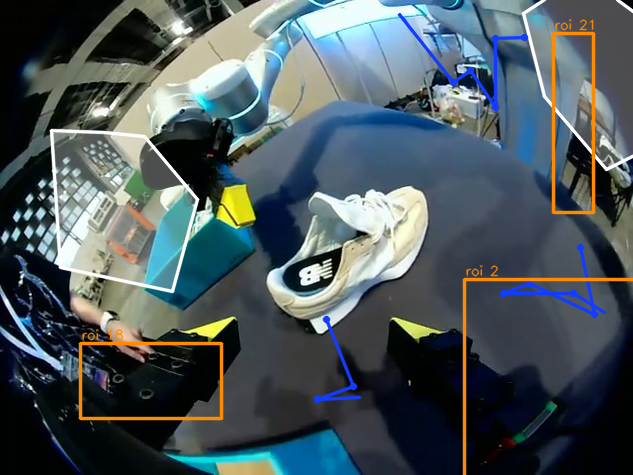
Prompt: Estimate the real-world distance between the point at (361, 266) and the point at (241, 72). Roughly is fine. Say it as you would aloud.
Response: thirty-four centimetres

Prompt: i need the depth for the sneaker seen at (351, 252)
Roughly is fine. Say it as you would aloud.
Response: twenty-four centimetres

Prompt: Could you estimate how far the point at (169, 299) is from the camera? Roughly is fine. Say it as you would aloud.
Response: forty-six centimetres

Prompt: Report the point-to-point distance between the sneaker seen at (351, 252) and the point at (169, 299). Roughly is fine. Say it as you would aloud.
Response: fifty-one centimetres

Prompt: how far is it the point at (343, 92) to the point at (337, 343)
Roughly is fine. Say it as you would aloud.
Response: two hundred thirty-seven centimetres

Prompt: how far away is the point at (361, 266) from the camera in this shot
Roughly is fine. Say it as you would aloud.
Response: twenty-five centimetres

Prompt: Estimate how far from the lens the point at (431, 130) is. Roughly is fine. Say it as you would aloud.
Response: forty-six centimetres

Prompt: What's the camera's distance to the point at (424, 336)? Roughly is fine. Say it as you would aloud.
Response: eight centimetres

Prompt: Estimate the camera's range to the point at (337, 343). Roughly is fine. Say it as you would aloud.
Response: twenty-nine centimetres

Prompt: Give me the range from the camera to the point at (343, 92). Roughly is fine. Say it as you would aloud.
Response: one hundred eighty-three centimetres

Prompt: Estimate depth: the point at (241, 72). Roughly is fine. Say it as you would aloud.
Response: twenty-three centimetres

